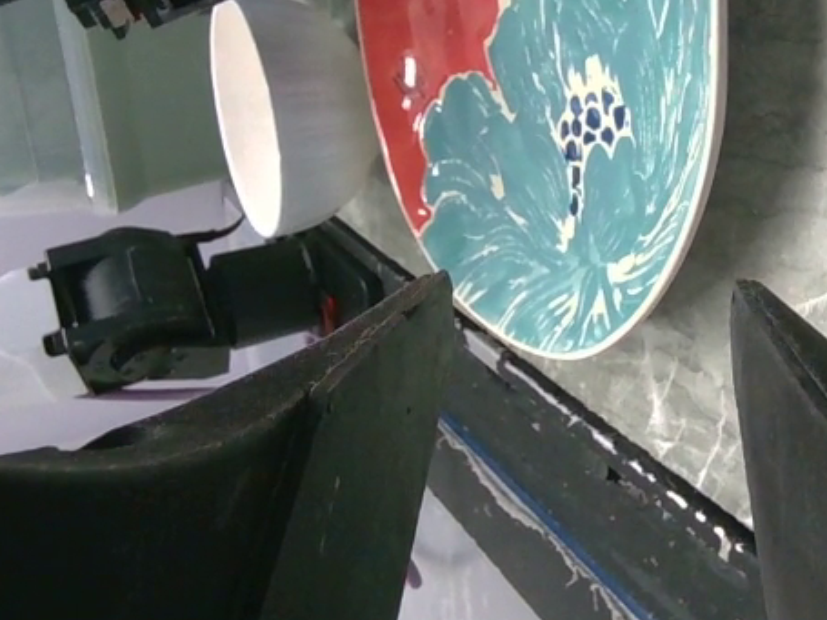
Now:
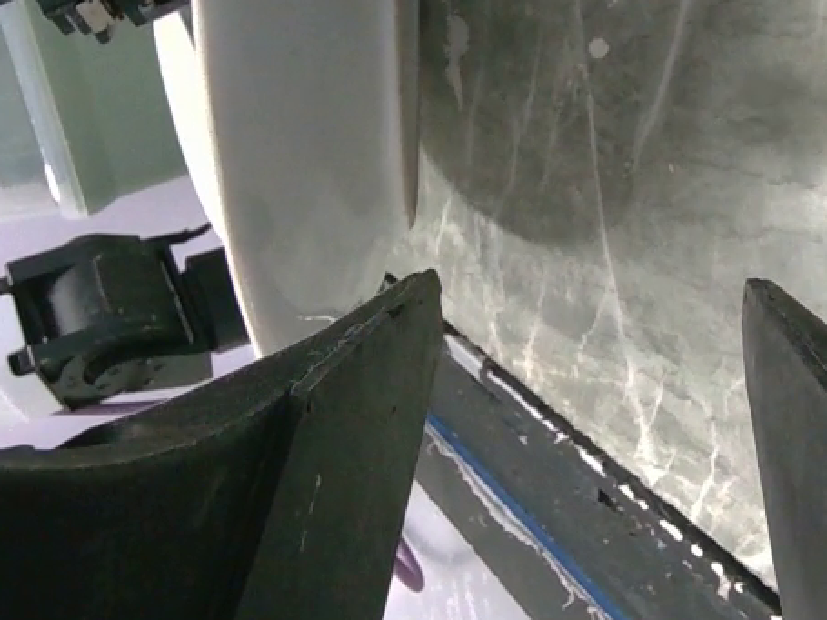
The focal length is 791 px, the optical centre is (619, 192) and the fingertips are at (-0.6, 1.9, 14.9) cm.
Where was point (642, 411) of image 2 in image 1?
[656, 387]
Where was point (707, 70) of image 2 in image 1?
[735, 72]
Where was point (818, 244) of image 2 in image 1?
[826, 220]
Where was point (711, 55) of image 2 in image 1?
[738, 59]
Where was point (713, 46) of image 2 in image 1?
[741, 51]
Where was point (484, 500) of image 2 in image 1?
[492, 490]
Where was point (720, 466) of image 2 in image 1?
[727, 432]
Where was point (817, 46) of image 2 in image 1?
out of view
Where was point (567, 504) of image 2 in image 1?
[576, 486]
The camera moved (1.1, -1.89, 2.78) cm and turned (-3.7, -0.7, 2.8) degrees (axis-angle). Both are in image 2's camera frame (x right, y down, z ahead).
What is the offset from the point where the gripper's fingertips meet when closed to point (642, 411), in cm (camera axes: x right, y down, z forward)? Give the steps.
Match in image 1: (656, 387)
Lens distortion: small
Without the rotation = (656, 387) rotated by (3.7, 0.7, -2.8) degrees = (673, 331)
Parallax in y = 331 - 411 = -80 px
Pixels from centre = 331 - 192 = 139 px
Depth = (focal length · move down - pixels from centre · move ahead) / parallax = (791 · (-1.89) - 139 · 2.78) / (-80) = (-1494.99 - 386.42) / (-80) = -1881.41 / (-80) = 23.5 cm
Right of the camera = (x - centre x) · depth / focal length = (642 - 619) · 23.5 / 791 = 0.7 cm
Down from the camera = (y - centre y) · depth / focal length = (411 - 192) · 23.5 / 791 = 6.5 cm
From the fingertips = (right, down, depth) - fingertips = (0.7, 6.5, 23.5) - (-0.6, 1.9, 14.9) = (1.3, 4.6, 8.6) cm
Is that point where the fingertips would close? no
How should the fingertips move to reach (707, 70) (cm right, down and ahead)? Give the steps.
Match in image 1: (735, 72)
Lens distortion: small
Without the rotation = (735, 72) rotated by (3.7, 0.7, -2.8) degrees = (739, 13)
Parallax in y = 13 - 70 = -57 px
Pixels from centre = 13 - 192 = -179 px
Depth = (focal length · move down - pixels from centre · move ahead) / parallax = (791 · (-1.89) - (-179) · 2.78) / (-57) = (-1494.99 - (-497.62)) / (-57) = -997.37 / (-57) = 17.5 cm
Right of the camera = (x - centre x) · depth / focal length = (707 - 619) · 17.5 / 791 = 1.9 cm
Down from the camera = (y - centre y) · depth / focal length = (70 - 192) · 17.5 / 791 = -2.7 cm
From the fingertips = (right, down, depth) - fingertips = (1.9, -2.7, 17.5) - (-0.6, 1.9, 14.9) = (2.5, -4.6, 2.6) cm
Is that point where the fingertips would close? no
